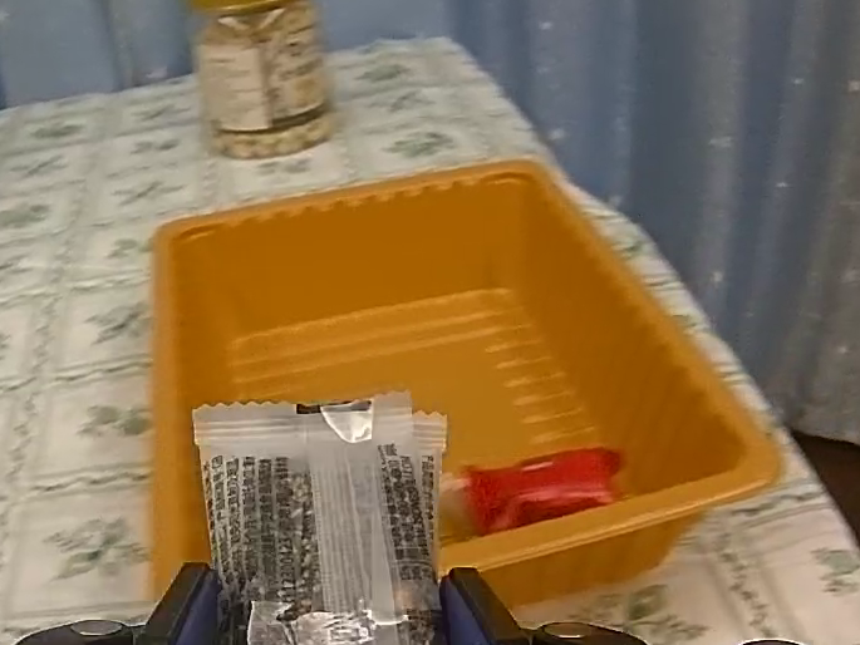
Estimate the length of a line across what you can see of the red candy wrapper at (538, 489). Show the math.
Physical size ≈ 6.0 cm
Opposite edges: (461, 503), (613, 477)
Apparent size = √((613 − 461)² + (503 − 477)²) = 154 px
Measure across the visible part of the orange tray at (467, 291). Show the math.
Physical size ≈ 22.6 cm
Opposite edges: (153, 379), (726, 384)
Apparent size = √((726 − 153)² + (384 − 379)²) = 573 px
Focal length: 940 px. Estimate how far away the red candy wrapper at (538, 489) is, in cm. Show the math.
Distance from the camera = focal length × physical size ÷ apparent size = 940 × 6.0 ÷ 154 = 36.6 cm
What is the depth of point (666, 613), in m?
0.33
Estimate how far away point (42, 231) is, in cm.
64.4
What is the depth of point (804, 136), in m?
1.11
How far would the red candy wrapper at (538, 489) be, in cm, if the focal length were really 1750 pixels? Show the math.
Distance from the camera = focal length × physical size ÷ apparent size = 1750 × 6.0 ÷ 154 = 68.2 cm
